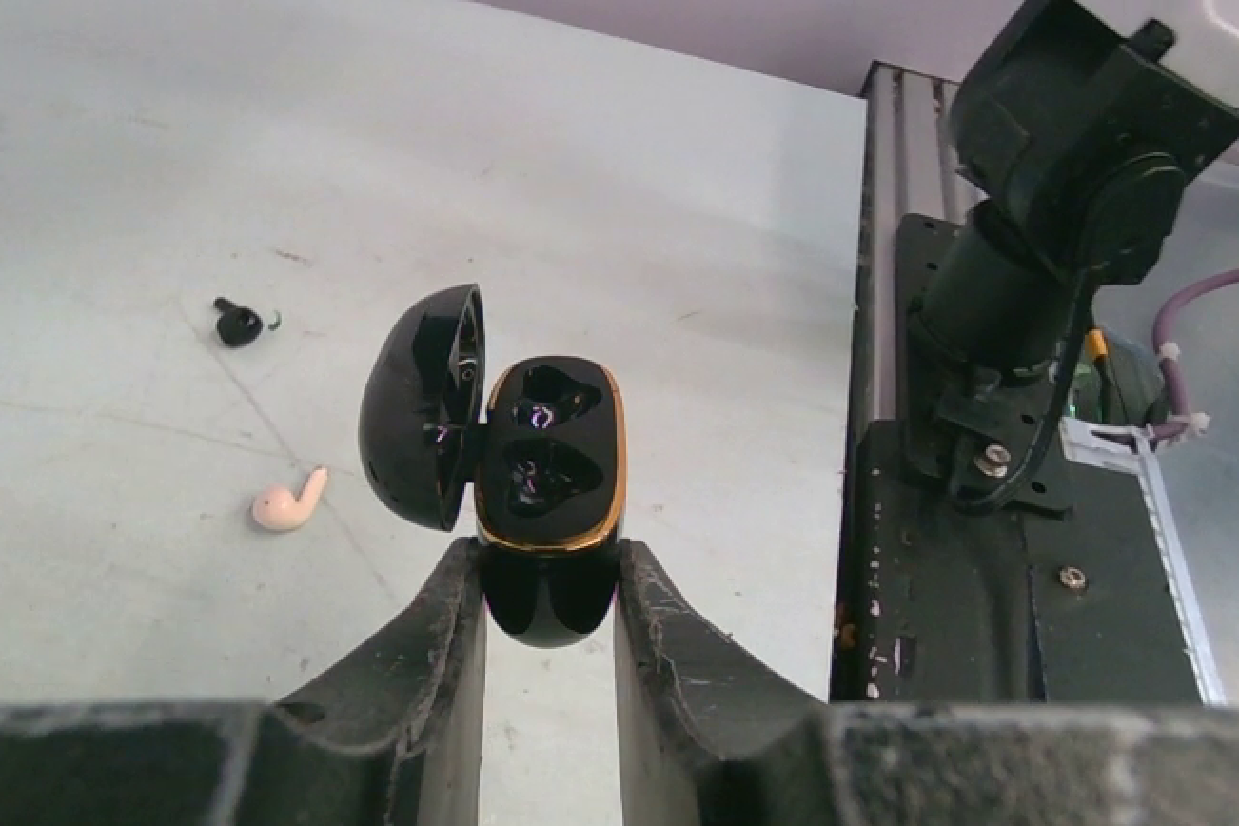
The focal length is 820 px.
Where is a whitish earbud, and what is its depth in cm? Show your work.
Pixel: (288, 503)
Edges: (251, 520), (322, 492)
Size in the image = √((322 − 251)² + (520 − 492)²) = 76 px
Actual size ≈ 2.6 cm
Distance from the camera = focal length × actual size ÷ size in the image = 820 × 2.6 ÷ 76 = 28.1 cm
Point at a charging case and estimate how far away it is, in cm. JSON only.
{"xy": [545, 478], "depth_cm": 12.3}
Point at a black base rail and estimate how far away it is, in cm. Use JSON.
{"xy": [941, 630], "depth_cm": 29.3}
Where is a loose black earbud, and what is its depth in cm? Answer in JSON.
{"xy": [236, 320], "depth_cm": 33.9}
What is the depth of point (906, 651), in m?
0.286
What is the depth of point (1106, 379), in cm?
39.5
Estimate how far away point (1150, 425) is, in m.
0.380
